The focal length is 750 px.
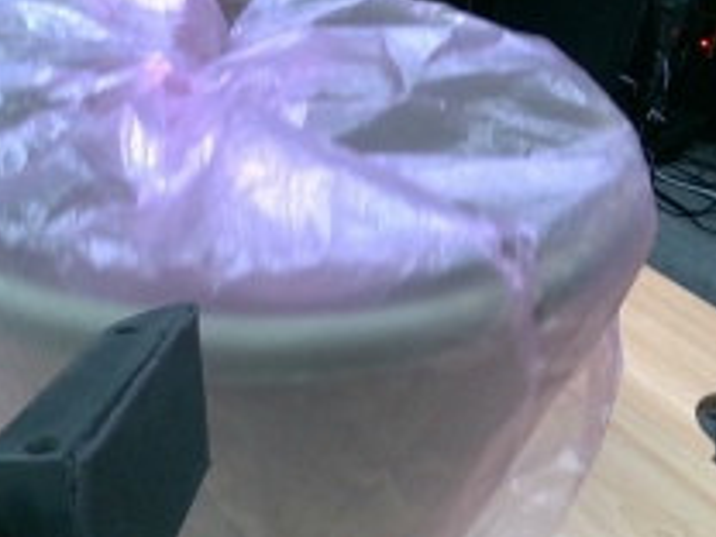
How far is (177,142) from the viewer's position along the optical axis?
16.3cm

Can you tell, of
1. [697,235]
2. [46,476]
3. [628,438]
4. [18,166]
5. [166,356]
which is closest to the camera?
[46,476]

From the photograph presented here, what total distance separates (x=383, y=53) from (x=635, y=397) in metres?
0.278

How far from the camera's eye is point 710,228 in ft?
5.835

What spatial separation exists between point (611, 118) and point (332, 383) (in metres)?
0.121

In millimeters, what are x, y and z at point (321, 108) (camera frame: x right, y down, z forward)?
(-9, -41, 192)

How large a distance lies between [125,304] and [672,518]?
1.014ft

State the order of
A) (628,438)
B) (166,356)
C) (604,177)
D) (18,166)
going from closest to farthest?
1. (166,356)
2. (18,166)
3. (604,177)
4. (628,438)

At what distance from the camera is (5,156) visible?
0.526 ft

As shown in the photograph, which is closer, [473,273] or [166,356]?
[166,356]

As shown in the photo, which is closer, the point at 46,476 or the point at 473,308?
the point at 46,476

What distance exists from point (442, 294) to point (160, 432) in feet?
0.230

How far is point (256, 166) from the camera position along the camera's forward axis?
0.503 ft

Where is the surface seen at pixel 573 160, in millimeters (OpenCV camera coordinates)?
(53, -27, 182)

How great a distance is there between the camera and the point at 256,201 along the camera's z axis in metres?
0.147

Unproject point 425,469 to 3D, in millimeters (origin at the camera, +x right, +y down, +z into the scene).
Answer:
(14, 43, 158)

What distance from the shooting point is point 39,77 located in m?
0.194

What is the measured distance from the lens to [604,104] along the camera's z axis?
0.705 ft

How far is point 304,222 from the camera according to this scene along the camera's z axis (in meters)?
0.144

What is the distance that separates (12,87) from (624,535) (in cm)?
30.7

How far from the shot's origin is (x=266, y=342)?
0.135 metres

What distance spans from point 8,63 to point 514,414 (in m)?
0.156

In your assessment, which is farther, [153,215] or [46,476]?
[153,215]
